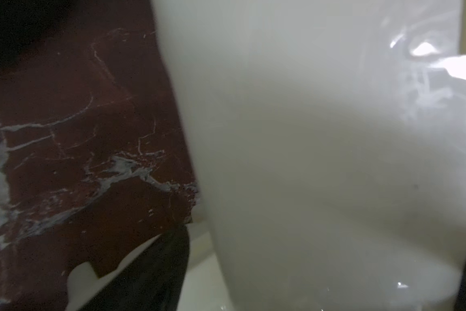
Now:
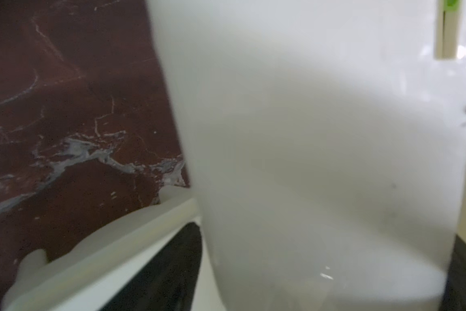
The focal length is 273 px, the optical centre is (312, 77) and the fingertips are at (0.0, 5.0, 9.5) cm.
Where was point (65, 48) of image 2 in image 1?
[117, 72]
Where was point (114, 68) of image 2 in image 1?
[157, 90]
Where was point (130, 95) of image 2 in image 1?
[170, 116]
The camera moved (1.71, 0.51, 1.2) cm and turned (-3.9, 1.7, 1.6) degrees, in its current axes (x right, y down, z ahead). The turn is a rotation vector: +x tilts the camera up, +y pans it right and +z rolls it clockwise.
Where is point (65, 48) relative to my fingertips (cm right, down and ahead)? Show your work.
Same point in image 1: (117, 72)
Lens distortion: small
Corrected for the turn = (117, 72) rotated by (3.9, -1.7, -1.6) degrees = (104, 59)
Parallax in x = 104 - 65 = 39 px
Pixels from centre = 104 - 312 = -208 px
Depth = (focal length * move right - pixels from centre * move ahead) / parallax = (273 * 1.71 - (-208) * 1.2) / 39 = (466.83 - (-249.6)) / 39 = 716.43 / 39 = 18.4 cm
Right of the camera: about -16.7 cm
Down from the camera: about -1.8 cm
From the fingertips = (right, down, depth) - fingertips = (-16.7, -1.8, 18.4) - (0.0, 5.0, 9.5) = (-16.7, -6.8, 8.9) cm
Between the fingers? no
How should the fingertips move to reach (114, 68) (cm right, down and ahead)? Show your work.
Same point in image 1: (157, 90)
Lens distortion: small
Corrected for the turn = (157, 90) rotated by (3.9, -1.7, -1.6) degrees = (147, 76)
Parallax in x = 147 - 114 = 33 px
Pixels from centre = 147 - 312 = -165 px
Depth = (focal length * move right - pixels from centre * move ahead) / parallax = (273 * 1.71 - (-165) * 1.2) / 33 = (466.83 - (-198)) / 33 = 664.83 / 33 = 20.1 cm
Right of the camera = (x - centre x) * depth / focal length = (114 - 312) * 20.1 / 273 = -14.6 cm
Down from the camera = (y - centre y) * depth / focal length = (68 - 77) * 20.1 / 273 = -0.7 cm
From the fingertips = (right, down, depth) - fingertips = (-14.6, -0.7, 20.1) - (0.0, 5.0, 9.5) = (-14.6, -5.7, 10.6) cm
Between the fingers? no
